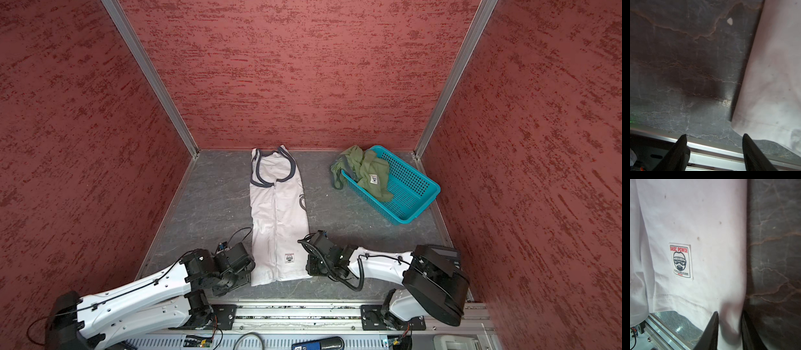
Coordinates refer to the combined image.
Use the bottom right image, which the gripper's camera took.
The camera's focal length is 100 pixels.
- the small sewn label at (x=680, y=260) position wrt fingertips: 5.5 centimetres left, 3.9 centimetres up, 4.1 centimetres forward
